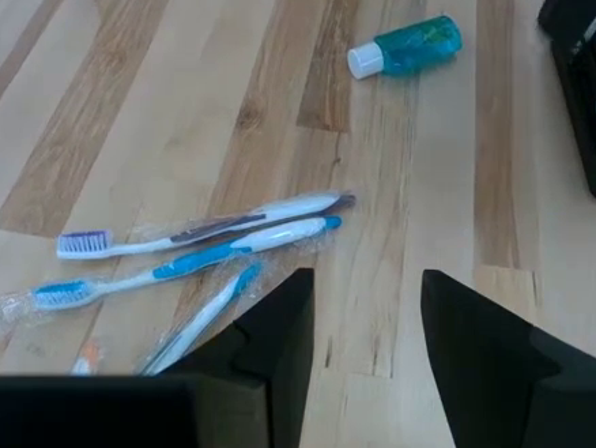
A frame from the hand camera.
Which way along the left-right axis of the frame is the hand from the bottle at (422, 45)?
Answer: left
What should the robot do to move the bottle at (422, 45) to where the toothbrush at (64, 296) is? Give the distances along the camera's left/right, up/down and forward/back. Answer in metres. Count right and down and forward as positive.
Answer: -0.223, +0.176, -0.091
